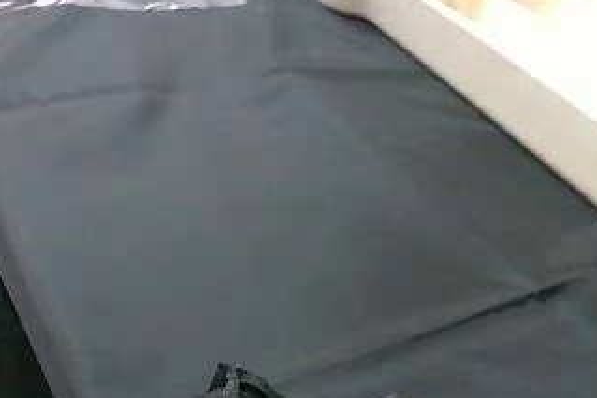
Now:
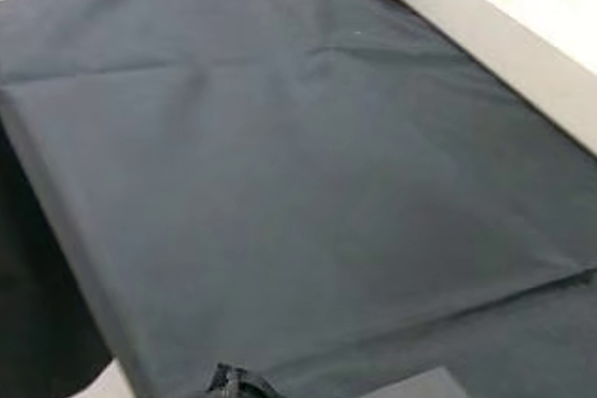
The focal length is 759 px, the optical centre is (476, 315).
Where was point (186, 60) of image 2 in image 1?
[139, 87]
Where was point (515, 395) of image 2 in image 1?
out of view
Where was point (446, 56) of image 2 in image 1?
[407, 74]
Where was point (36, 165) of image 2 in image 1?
out of view
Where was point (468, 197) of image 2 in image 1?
[425, 217]
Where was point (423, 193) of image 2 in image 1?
[379, 215]
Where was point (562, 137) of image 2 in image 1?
[522, 151]
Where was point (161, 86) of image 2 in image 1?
[113, 116]
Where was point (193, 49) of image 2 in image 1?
[147, 76]
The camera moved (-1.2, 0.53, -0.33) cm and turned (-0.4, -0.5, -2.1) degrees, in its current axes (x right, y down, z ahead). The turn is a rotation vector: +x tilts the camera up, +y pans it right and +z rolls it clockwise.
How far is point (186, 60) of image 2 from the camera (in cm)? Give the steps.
Match in image 1: (139, 87)
Lens distortion: small
With the camera's turn undone = (139, 87) rotated by (0.4, 0.5, 2.1) degrees = (155, 70)
Shift in x = 155 - 186 = -31 px
Pixels from centre = 155 - 476 = -321 px
Depth = (focal length · move right - pixels from centre · move ahead) / shift = (759 · (-1.2) - (-321) · (-0.33)) / (-31) = (-910.8 - 105.93) / (-31) = -1016.73 / (-31) = 32.8 cm
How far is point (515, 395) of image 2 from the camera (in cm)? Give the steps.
Match in image 1: out of view, so can't triangulate
Depth ≈ 20.5 cm
